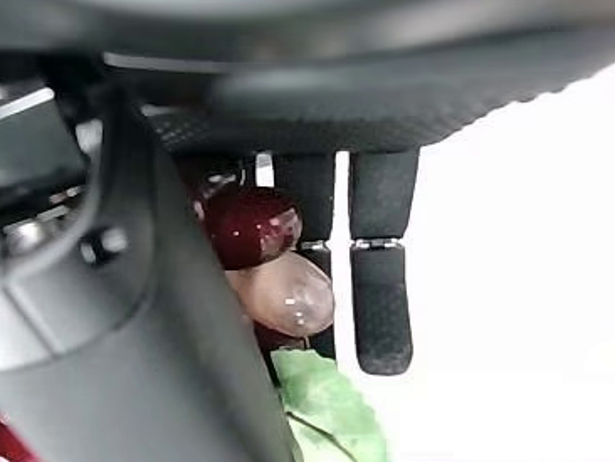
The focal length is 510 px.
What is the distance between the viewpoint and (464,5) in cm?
5.0

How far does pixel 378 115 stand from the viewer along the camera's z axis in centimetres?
7.0

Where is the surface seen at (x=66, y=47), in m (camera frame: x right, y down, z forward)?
(-0.024, -0.018, 0.050)

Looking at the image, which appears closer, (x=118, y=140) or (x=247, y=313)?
(x=118, y=140)

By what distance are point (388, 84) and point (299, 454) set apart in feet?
0.224

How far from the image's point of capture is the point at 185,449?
6.0 cm

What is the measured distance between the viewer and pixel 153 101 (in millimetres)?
62

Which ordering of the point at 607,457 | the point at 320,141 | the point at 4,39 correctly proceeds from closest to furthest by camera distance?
the point at 4,39 < the point at 320,141 < the point at 607,457

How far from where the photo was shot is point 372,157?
0.455 ft

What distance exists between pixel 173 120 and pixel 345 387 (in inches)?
2.88

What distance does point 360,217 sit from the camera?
150mm

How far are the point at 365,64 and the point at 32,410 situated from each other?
0.052m

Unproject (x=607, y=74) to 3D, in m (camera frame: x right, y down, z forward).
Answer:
(0.283, -0.145, 0.559)

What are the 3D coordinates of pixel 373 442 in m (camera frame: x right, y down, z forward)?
(0.015, 0.048, 0.113)

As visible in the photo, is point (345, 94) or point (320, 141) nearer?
point (345, 94)

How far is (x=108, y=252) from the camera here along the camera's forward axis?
0.050 metres

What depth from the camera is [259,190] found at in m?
0.122

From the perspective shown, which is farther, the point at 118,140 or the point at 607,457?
the point at 607,457

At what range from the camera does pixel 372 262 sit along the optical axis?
0.495 ft

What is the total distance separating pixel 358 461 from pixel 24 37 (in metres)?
0.101

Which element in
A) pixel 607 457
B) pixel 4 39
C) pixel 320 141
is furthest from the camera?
pixel 607 457

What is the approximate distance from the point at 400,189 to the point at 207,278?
9.2 centimetres

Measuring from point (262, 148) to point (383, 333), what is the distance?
74 mm
